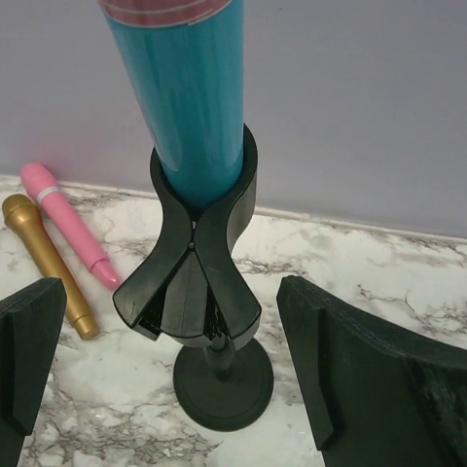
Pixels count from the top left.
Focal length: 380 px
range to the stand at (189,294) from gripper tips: 1.4 cm.
